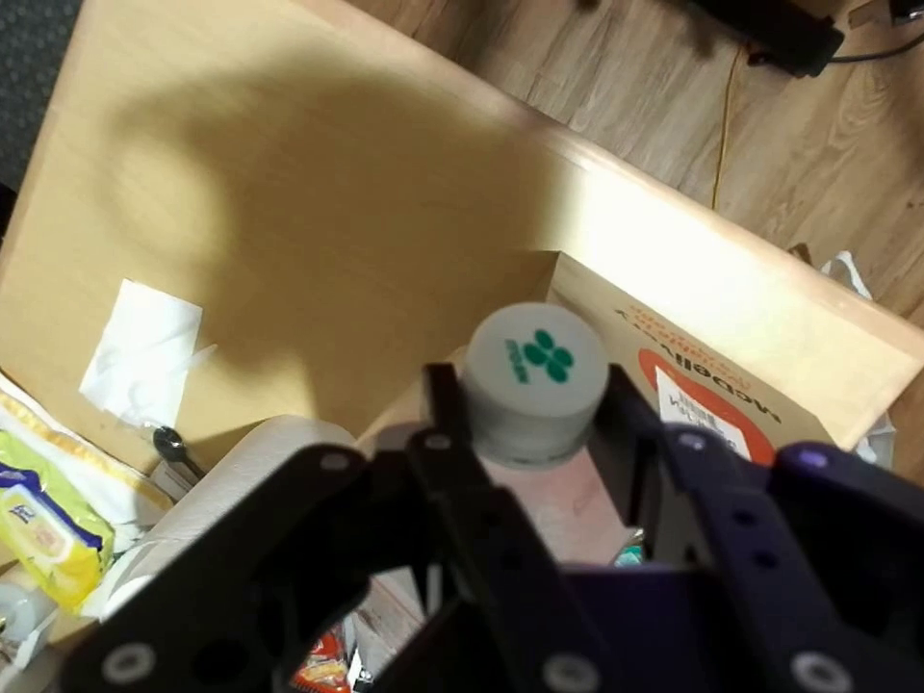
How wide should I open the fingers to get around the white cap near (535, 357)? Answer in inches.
About 1.1 inches.

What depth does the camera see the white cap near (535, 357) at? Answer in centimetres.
About 15.3 centimetres.

